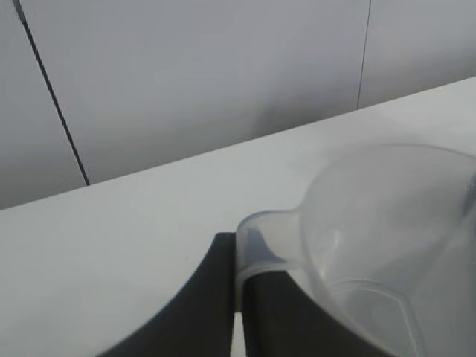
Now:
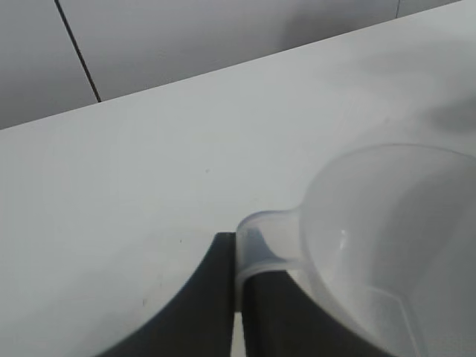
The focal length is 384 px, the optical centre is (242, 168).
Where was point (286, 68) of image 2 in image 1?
[263, 154]
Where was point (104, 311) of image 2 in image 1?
out of view
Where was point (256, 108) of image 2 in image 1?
[237, 193]
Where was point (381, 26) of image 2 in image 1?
[346, 116]
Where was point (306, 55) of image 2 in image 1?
[281, 142]
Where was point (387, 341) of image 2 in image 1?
out of view
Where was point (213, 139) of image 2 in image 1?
[198, 223]
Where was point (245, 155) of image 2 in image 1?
hidden
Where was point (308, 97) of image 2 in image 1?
[282, 183]
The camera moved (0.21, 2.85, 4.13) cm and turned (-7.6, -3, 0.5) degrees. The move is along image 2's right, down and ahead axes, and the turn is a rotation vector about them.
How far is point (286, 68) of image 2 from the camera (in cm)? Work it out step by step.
Same point in image 1: (263, 154)
Lens distortion: small
With the camera's turn undone = (263, 154) rotated by (7.6, 3, -0.5) degrees = (283, 102)
Parallax in y = 102 − 68 = 34 px
Pixels from centre = 102 − 168 = -66 px
Depth = (focal length × move down − pixels from centre × move ahead) ÷ parallax = (384 × 2.85 − (-66) × 4.13) ÷ 34 = (1094.4 − (-272.58)) ÷ 34 = 1366.98 ÷ 34 = 40.2 cm
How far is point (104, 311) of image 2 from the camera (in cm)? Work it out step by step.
Same point in image 1: out of view, so can't triangulate
Estimated depth ≈ 21.3 cm
